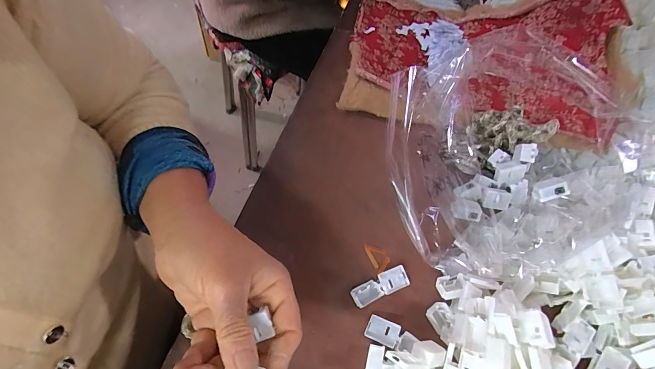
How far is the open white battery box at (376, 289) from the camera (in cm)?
31.8
